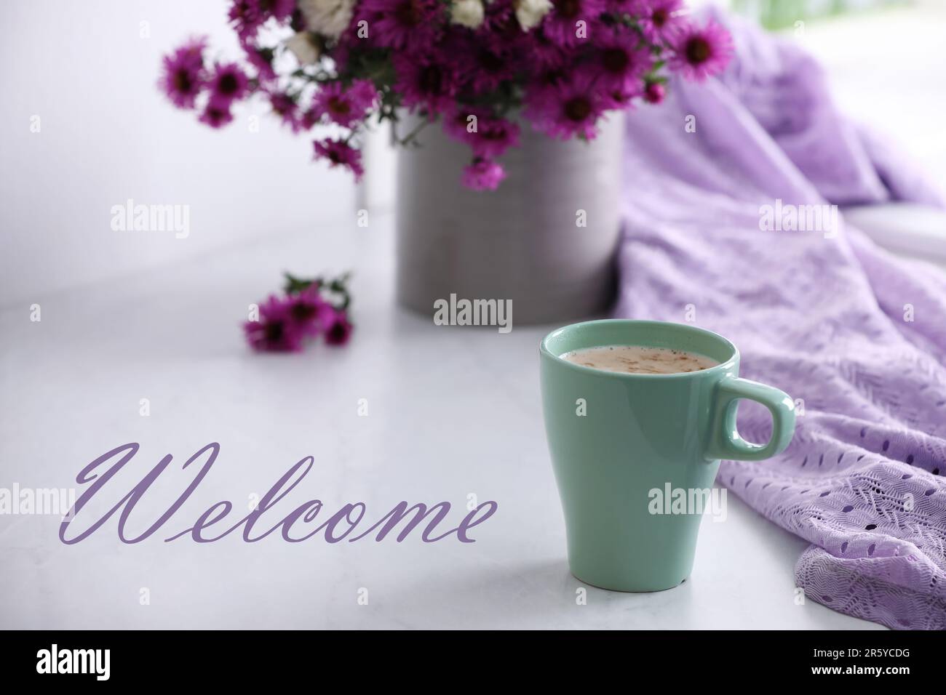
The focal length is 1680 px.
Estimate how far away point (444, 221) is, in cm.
104.4
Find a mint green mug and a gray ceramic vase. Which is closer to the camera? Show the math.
Mint green mug: pixel (643, 447), depth ≈ 72.8 cm
Gray ceramic vase: pixel (511, 225), depth ≈ 103.2 cm
Comparison: 72.8 < 103.2
Closer: mint green mug
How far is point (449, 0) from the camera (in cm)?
90.8
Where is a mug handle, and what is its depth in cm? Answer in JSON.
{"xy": [728, 421], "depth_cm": 73.2}
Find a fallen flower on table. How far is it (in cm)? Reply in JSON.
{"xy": [302, 316], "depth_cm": 101.8}
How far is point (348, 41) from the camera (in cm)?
94.2
